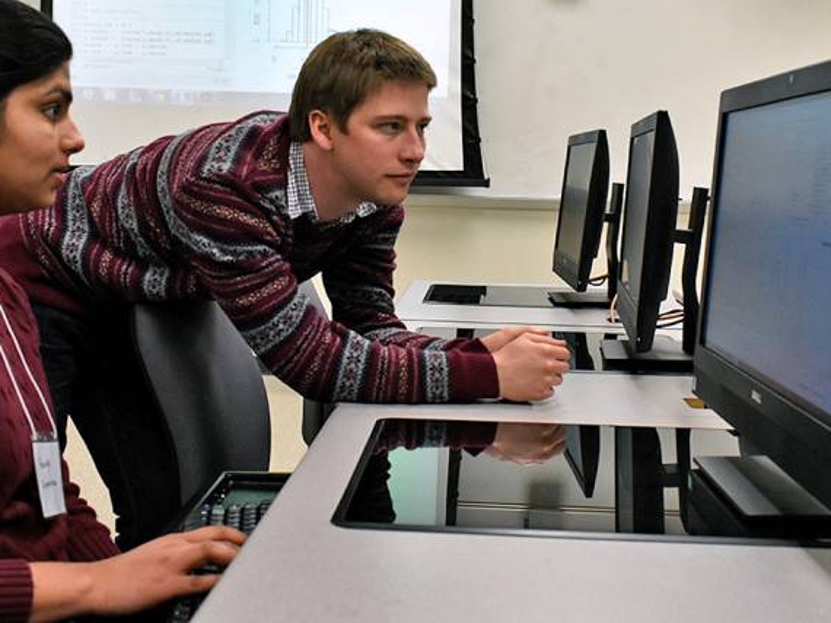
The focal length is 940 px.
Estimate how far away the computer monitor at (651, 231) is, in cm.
138.8
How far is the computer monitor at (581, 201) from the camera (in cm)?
220.3
